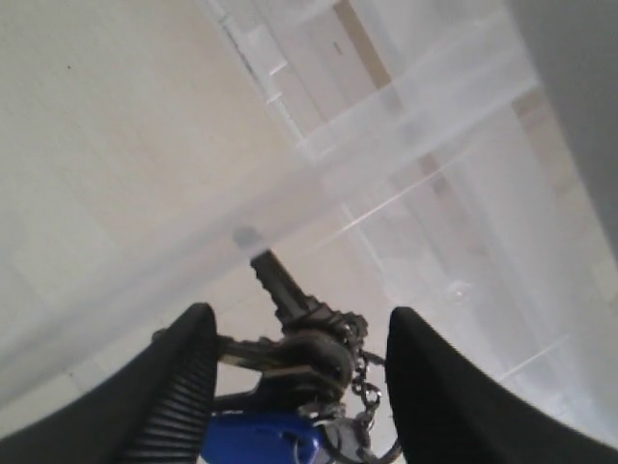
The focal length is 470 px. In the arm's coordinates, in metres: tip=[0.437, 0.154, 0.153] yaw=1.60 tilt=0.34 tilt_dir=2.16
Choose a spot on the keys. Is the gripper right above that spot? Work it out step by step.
Keys: at (309, 353)
Spot straight below the gripper: (297, 328)
Error right in the image ~ 0.003 m
Error up in the image ~ -0.006 m
Image right, in the arm's axes = (cos(yaw), sin(yaw)) = (cos(1.60), sin(1.60)) = (-0.029, 1.000)
Image up, in the arm's axes = (-sin(yaw), cos(yaw)) = (-1.000, -0.029)
Move = error right * image right + error up * image up = 0.003 * (-0.029, 1.000) + (-0.006) * (-1.000, -0.029) = (0.006, 0.003) m
Goal = tip + move = (0.437, 0.154) + (0.006, 0.003) = (0.443, 0.157) m
Distance to move = sqrt(0.006**2 + 0.003**2) = 0.007 m
Lined up (within 0.02 m)? 0.007 < 0.02, so yes
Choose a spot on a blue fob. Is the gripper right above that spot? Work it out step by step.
Blue fob: at (260, 439)
Spot straight below the gripper: (297, 328)
Error right in the image ~ -0.011 m
Error up in the image ~ -0.027 m
Image right, in the arm's axes = (cos(yaw), sin(yaw)) = (cos(1.60), sin(1.60)) = (-0.029, 1.000)
Image up, in the arm's axes = (-sin(yaw), cos(yaw)) = (-1.000, -0.029)
Move = error right * image right + error up * image up = -0.011 * (-0.029, 1.000) + (-0.027) * (-1.000, -0.029) = (0.027, -0.010) m
Goal = tip + move = (0.437, 0.154) + (0.027, -0.010) = (0.464, 0.144) m
Distance to move = sqrt(0.027**2 + (-0.010)**2) = 0.029 m
Lined up (within 0.02 m)? 0.029 >= 0.02, so no
